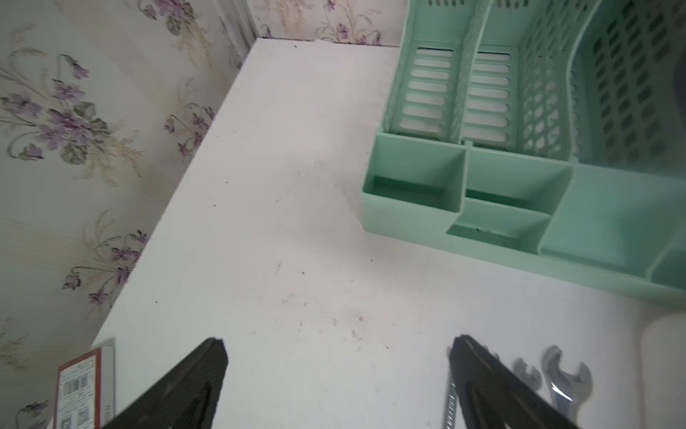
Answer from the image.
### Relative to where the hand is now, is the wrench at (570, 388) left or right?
right

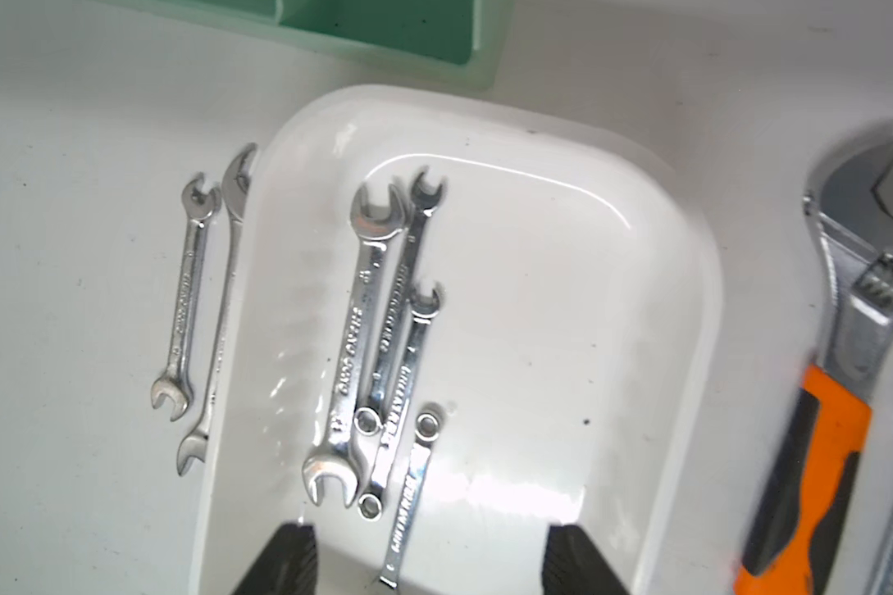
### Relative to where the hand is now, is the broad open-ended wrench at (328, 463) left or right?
left

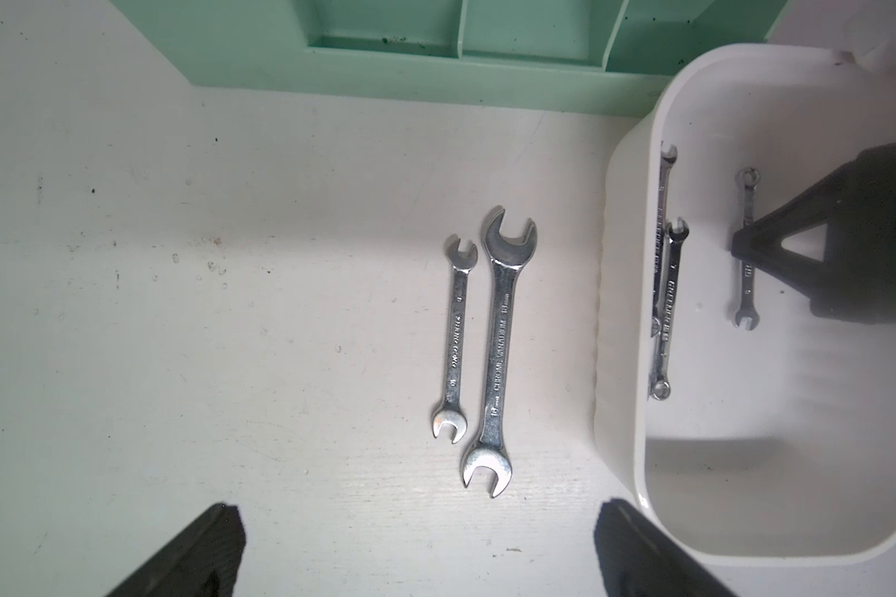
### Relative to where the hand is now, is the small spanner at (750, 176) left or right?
right

